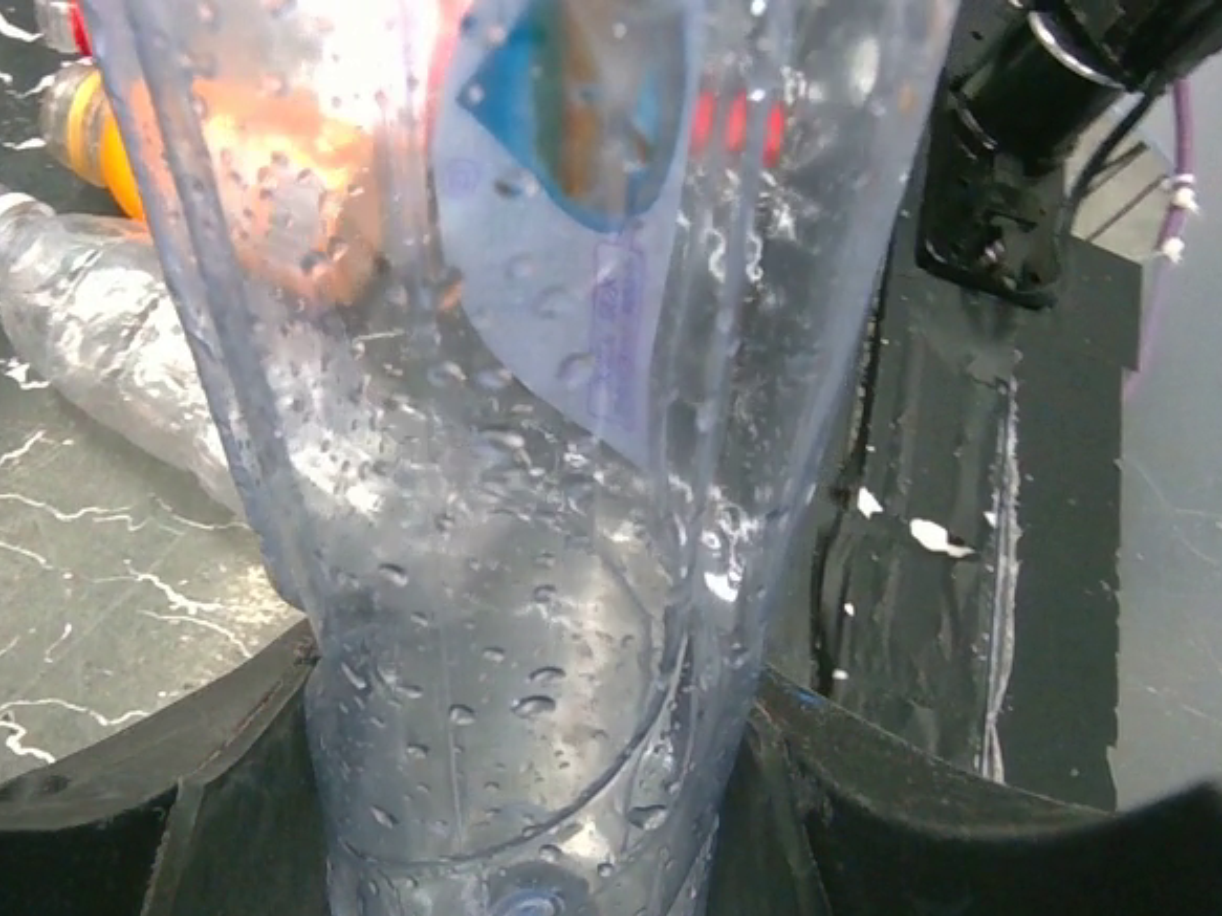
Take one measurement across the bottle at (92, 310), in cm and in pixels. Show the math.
Real size ≈ 11.4 cm
Edge pixels: (20, 194), (205, 491)
Apparent size = √((205 − 20)² + (491 − 194)²) = 350 px
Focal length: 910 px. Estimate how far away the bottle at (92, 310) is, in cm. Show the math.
Depth = focal length × real size / apparent size = 910 × 11.4 / 350 = 29.6 cm
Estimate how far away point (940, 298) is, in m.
0.412
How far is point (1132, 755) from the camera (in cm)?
35.2
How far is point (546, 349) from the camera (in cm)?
7.3
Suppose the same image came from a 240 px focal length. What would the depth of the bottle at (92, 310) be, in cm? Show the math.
Depth = focal length × real size / apparent size = 240 × 11.4 / 350 = 7.8 cm
